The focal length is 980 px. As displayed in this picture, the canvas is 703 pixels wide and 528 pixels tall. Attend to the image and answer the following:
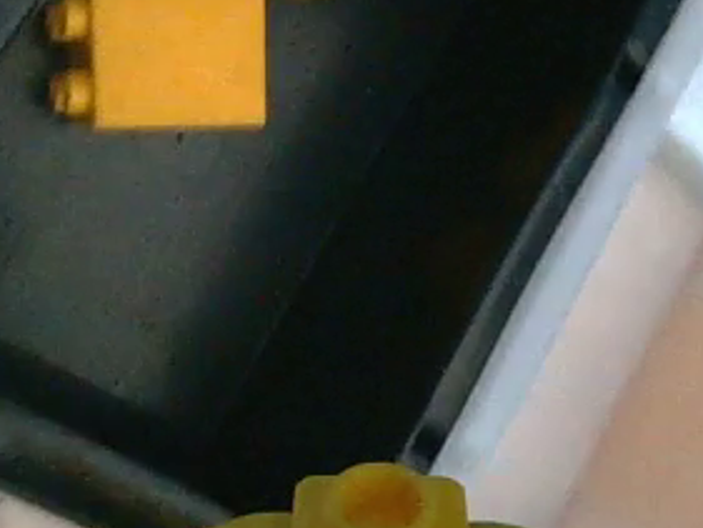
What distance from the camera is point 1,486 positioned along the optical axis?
0.203 meters

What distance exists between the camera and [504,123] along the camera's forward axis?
228 mm

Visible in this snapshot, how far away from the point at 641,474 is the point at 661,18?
153 millimetres

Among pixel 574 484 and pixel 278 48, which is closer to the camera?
pixel 278 48

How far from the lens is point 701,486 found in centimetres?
28.5

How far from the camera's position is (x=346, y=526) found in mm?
77

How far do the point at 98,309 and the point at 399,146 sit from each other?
0.089m

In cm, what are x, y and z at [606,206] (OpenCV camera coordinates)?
(5.5, -1.3, 21.0)

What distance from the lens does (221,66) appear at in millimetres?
213

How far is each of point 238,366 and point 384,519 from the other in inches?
7.07

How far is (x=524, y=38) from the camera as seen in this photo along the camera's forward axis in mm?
237

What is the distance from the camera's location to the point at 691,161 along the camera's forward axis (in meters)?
0.309

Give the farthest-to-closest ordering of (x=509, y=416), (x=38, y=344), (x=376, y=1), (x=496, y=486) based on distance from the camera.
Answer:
(x=496, y=486) → (x=376, y=1) → (x=38, y=344) → (x=509, y=416)

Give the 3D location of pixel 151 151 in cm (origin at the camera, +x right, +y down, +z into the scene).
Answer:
(-4.9, -2.8, 24.1)

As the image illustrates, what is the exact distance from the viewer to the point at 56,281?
0.236 metres

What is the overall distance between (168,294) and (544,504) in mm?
146

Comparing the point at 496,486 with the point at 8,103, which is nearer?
the point at 8,103

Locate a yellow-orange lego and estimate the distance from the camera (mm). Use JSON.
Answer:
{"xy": [384, 511], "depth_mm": 83}
